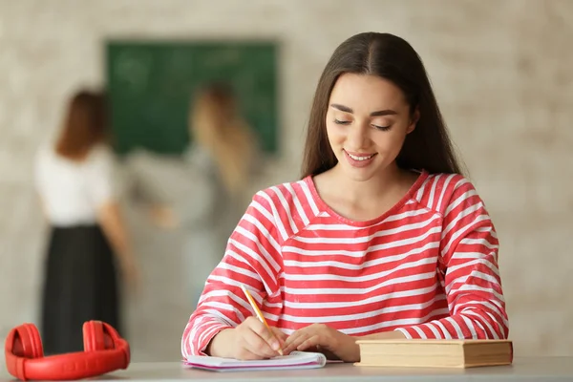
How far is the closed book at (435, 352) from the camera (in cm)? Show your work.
Endpoints: (360, 354), (512, 354)
Actual size ≈ 21.0 cm
Size in the image = 512 - 360 = 152 px
Focal length ≈ 1940 px
Depth = focal length × actual size / size in the image = 1940 × 21.0 / 152 = 268.0 cm
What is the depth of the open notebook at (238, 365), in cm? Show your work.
Endpoints: (184, 364), (326, 359)
Actual size ≈ 19.9 cm
Size in the image = √((326 - 184)² + (364 - 359)²) = 142 px
Depth = focal length × actual size / size in the image = 1940 × 19.9 / 142 = 271.9 cm
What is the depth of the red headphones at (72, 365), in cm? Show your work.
Endpoints: (4, 353), (129, 348)
Actual size ≈ 17.1 cm
Size in the image = √((129 - 4)² + (353 - 348)²) = 125 px
Depth = focal length × actual size / size in the image = 1940 × 17.1 / 125 = 265.4 cm
